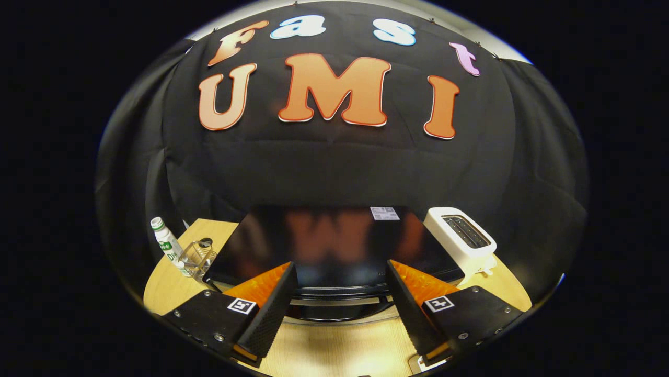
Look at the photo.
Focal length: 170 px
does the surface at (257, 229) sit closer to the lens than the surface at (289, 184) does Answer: yes
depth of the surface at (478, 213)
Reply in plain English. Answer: The camera is 25.7 inches from the surface at (478, 213).
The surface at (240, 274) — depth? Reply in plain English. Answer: The camera is 5.8 inches from the surface at (240, 274).
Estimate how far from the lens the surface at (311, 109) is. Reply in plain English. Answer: 17.9 inches or so.
